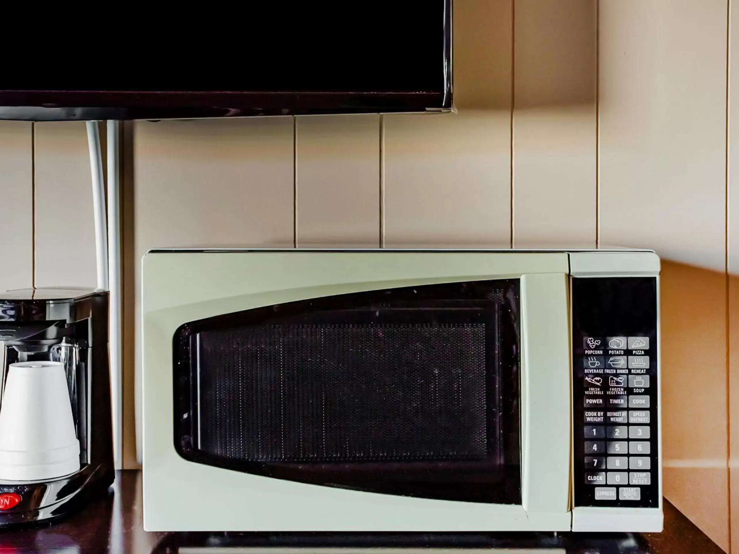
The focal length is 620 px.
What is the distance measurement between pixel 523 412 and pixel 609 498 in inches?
5.1

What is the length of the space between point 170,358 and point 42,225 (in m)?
0.44

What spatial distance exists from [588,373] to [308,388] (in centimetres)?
30

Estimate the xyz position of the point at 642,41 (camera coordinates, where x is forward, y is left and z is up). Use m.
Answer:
(0.94, -0.41, 0.36)

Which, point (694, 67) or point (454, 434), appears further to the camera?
point (694, 67)

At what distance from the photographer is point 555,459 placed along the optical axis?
0.66 m

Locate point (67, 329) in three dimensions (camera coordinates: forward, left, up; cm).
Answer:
(75, 36, -6)

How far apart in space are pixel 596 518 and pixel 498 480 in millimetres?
109

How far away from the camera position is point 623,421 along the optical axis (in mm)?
662

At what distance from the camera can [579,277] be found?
2.18 feet

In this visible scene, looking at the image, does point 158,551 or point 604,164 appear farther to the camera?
point 604,164

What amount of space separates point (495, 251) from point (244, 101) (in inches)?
13.6

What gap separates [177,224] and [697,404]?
83cm

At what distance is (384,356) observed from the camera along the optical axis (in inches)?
27.2

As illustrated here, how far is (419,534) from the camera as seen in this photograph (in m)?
0.70

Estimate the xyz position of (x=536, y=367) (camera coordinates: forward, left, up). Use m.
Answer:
(0.66, -0.18, -0.10)

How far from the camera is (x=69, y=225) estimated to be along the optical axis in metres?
0.96

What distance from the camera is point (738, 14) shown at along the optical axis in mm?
930

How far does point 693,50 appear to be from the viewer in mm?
933

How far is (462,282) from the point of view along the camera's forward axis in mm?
672

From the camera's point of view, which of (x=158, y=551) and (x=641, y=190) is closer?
(x=158, y=551)
